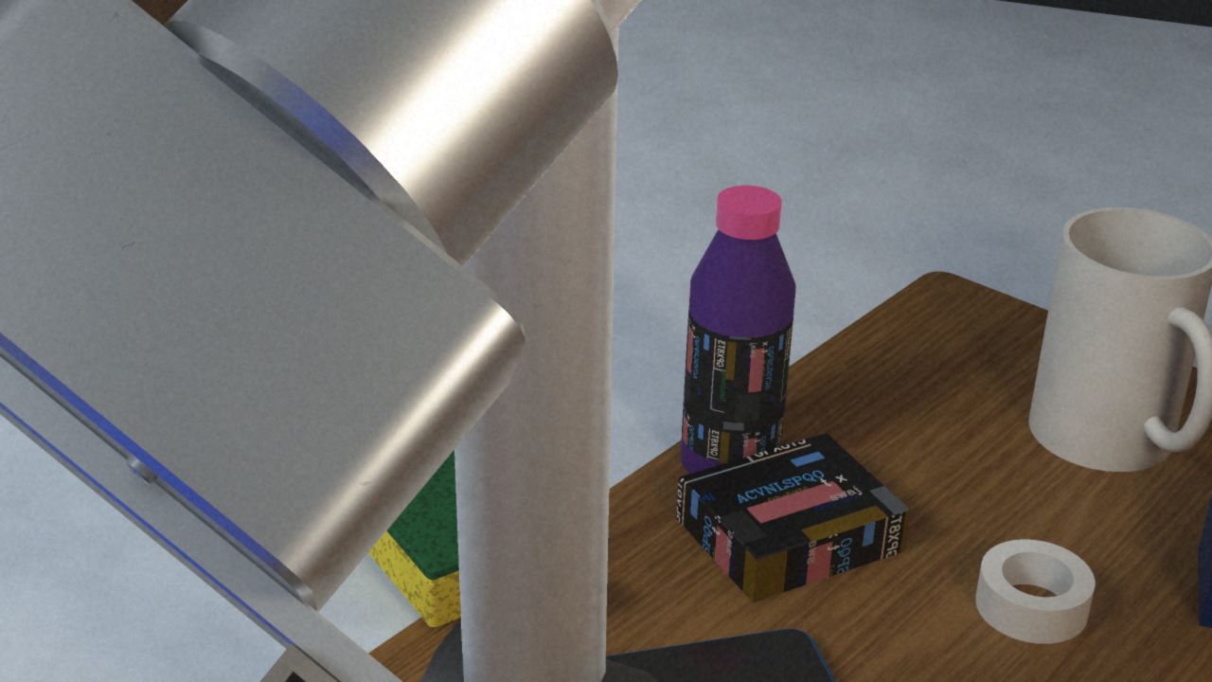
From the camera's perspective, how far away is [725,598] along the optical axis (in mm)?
801

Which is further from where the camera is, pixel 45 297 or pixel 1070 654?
pixel 1070 654

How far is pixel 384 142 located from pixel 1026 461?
694 millimetres

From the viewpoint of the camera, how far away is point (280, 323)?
0.25 meters

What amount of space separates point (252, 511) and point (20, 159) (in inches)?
2.43

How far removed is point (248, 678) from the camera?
2.460 ft

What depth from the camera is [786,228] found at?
3.647ft

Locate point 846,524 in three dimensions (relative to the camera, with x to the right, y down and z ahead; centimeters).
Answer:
(11.1, 8.4, 80.8)

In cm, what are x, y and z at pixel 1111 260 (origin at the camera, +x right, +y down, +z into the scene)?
(26.2, -4.2, 91.1)

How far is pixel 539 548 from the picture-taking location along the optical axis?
522 mm

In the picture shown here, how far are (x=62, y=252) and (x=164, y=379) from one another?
0.078 feet

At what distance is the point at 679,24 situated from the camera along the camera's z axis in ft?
4.61

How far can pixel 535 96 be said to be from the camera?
27.2 cm

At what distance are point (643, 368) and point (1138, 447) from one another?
264mm

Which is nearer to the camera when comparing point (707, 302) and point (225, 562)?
point (225, 562)

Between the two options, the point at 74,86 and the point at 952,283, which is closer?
the point at 74,86

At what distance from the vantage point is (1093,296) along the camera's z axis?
2.796 feet
